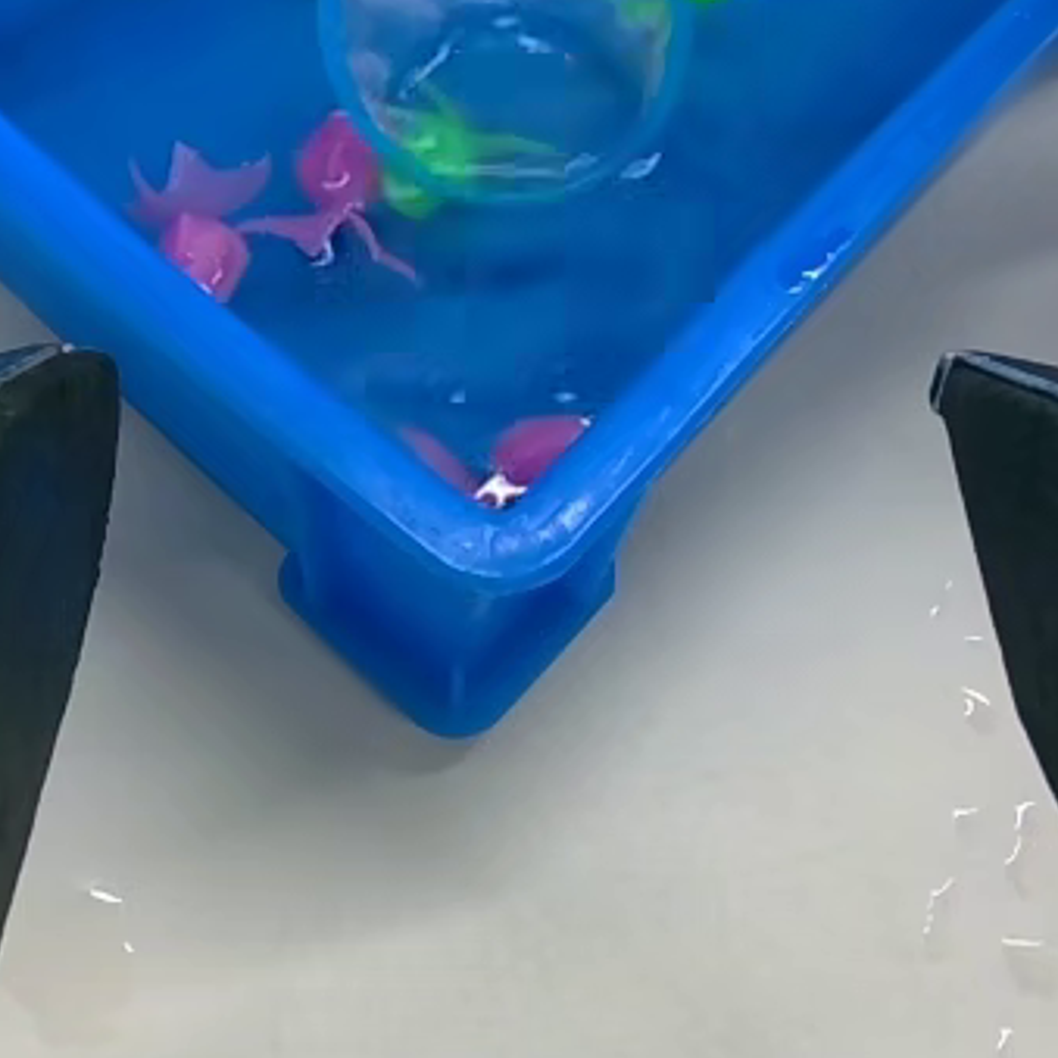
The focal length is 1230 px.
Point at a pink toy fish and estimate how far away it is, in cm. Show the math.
Pixel: (204, 248)
Endpoints: (172, 219), (238, 277)
Size in the image = sqrt((238 - 172)^2 + (277 - 219)^2) = 88 px
True size ≈ 1.8 cm
Depth = focal length * true size / size in the image = 1230 * 1.8 / 88 = 25.2 cm
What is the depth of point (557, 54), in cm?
25.3
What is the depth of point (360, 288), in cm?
24.2
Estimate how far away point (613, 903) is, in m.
0.208
